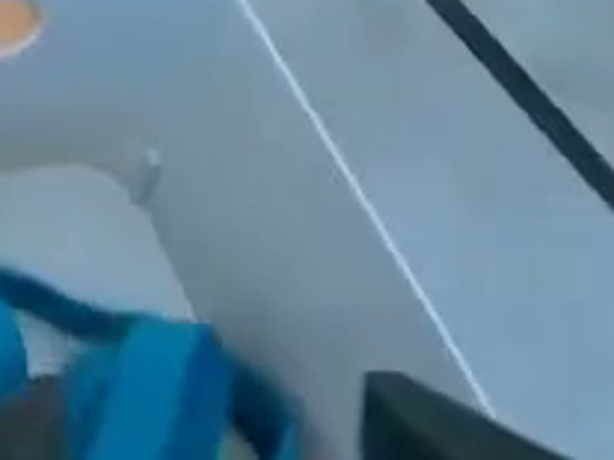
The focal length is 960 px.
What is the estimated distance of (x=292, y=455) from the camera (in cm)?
22.2

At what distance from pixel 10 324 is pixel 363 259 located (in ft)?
0.253

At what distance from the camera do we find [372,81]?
163.9cm

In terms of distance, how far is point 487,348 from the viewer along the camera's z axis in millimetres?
1437

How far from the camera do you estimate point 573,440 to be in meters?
1.410

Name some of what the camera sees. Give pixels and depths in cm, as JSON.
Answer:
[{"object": "pale grey basket", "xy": [188, 43], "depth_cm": 24.6}]

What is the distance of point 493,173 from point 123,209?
4.595 ft

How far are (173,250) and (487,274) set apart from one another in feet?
4.173

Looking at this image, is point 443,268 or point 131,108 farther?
point 443,268

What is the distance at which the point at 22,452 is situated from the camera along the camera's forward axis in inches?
3.15

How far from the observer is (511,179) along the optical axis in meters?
1.642

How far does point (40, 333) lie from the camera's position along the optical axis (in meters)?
0.248

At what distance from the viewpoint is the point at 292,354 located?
0.238 metres

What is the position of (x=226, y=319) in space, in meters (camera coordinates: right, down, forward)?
(-0.022, 0.024, 0.258)

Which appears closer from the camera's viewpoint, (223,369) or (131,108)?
(223,369)

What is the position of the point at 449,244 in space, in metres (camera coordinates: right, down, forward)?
(0.203, 0.024, 1.513)

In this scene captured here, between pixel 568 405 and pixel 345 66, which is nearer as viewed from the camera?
pixel 568 405

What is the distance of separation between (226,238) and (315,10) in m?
1.475
